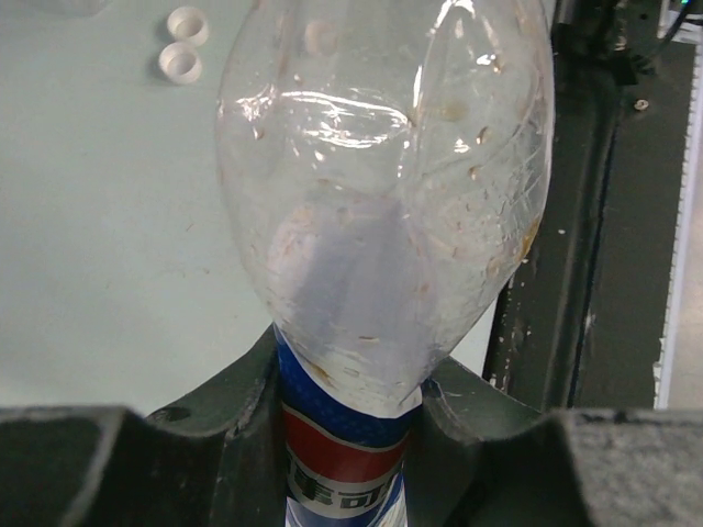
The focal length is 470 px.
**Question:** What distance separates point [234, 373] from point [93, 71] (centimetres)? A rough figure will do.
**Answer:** 40 cm

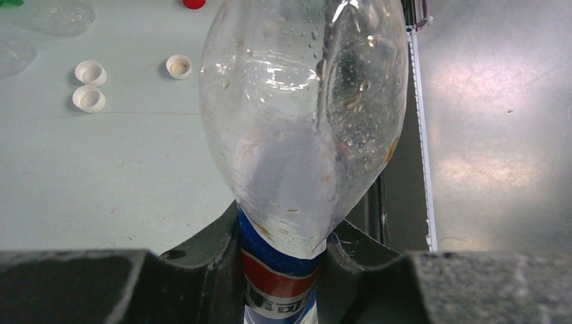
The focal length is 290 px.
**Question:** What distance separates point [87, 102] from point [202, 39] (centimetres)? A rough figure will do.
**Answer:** 16 cm

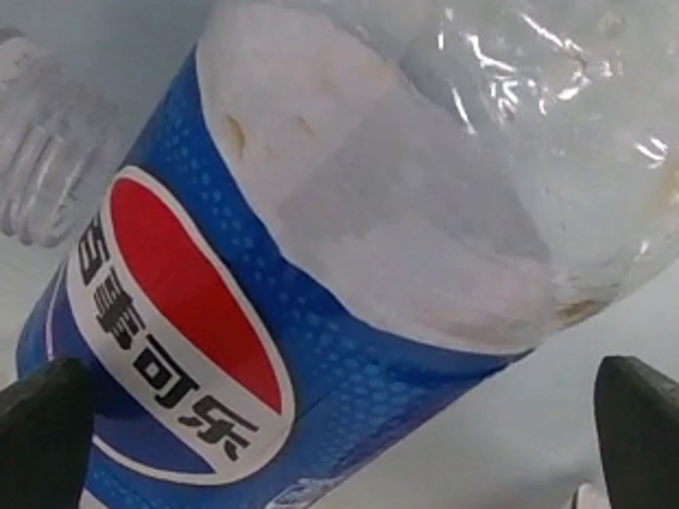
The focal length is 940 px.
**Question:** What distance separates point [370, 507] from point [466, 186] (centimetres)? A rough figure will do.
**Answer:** 16 cm

